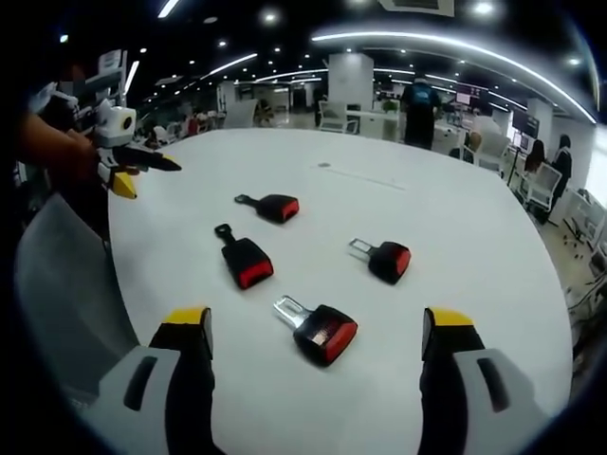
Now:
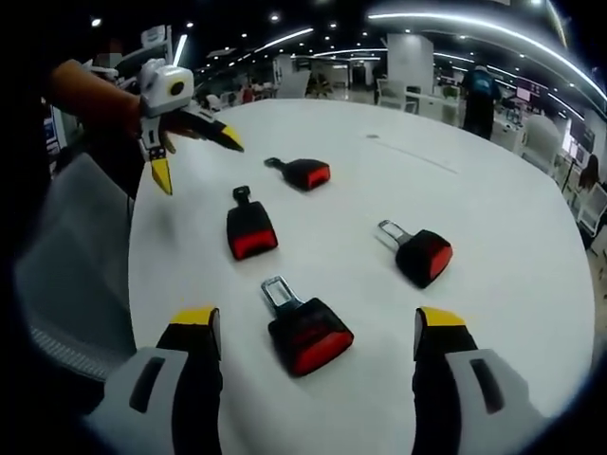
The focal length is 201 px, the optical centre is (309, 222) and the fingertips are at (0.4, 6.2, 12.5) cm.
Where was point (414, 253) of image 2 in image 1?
[383, 260]
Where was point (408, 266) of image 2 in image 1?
[379, 270]
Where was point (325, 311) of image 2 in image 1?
[334, 312]
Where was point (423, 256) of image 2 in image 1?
[390, 261]
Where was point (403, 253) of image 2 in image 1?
[374, 261]
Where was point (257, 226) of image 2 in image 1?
[255, 259]
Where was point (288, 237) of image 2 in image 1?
[279, 264]
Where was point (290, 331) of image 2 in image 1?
[312, 331]
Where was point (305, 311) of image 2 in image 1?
[318, 316]
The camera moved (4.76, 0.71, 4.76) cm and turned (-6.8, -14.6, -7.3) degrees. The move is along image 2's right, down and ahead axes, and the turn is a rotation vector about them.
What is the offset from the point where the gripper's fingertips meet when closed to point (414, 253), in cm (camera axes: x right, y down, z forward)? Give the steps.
In image 1: (383, 260)
Lens distortion: too large to triangulate
Estimated depth ~ 16.7 cm
Right of the camera ~ 9.8 cm
Down from the camera ~ 2.9 cm
Offset = (right, down, depth) - fingertips = (9.8, 2.9, 16.7) - (0.4, 6.2, 12.5) = (9.4, -3.3, 4.2) cm
Between the fingers? no
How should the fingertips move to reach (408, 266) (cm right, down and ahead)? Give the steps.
In image 1: (379, 270)
Lens distortion: too large to triangulate
Estimated depth ~ 17.4 cm
Right of the camera ~ 9.5 cm
Down from the camera ~ 4.3 cm
Offset = (right, down, depth) - fingertips = (9.5, 4.3, 17.4) - (0.4, 6.2, 12.5) = (9.1, -1.9, 4.9) cm
Between the fingers? no
